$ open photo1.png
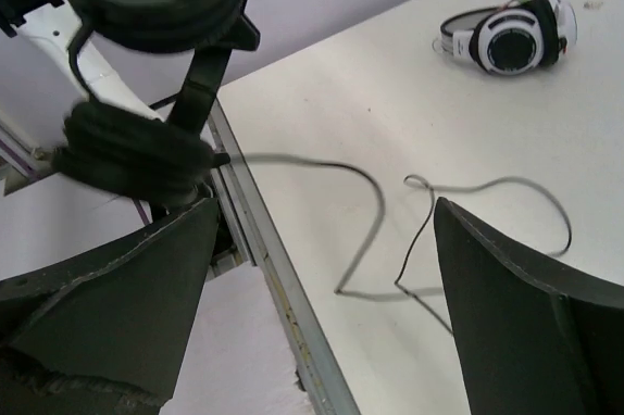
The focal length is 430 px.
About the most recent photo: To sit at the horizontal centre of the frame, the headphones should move left.
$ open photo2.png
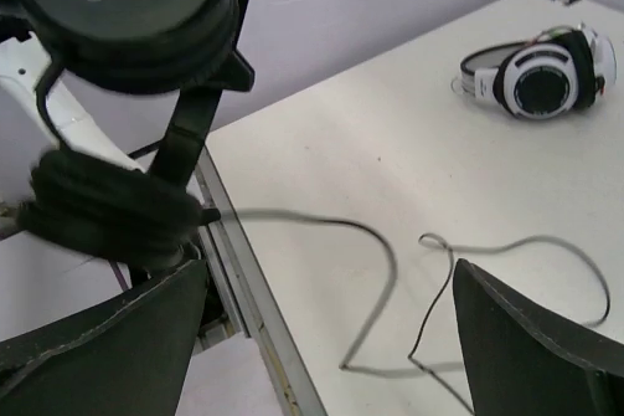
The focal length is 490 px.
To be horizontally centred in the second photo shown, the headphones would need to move left.
